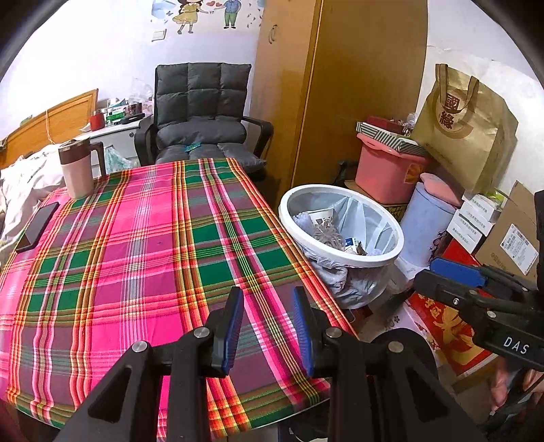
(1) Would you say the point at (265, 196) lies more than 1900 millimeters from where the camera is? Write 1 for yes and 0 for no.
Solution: 0
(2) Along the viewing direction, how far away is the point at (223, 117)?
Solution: Estimated at 846 millimeters.
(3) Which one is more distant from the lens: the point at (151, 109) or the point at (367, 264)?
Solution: The point at (151, 109) is deeper.
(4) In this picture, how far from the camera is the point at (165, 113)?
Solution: Roughly 715 millimeters.
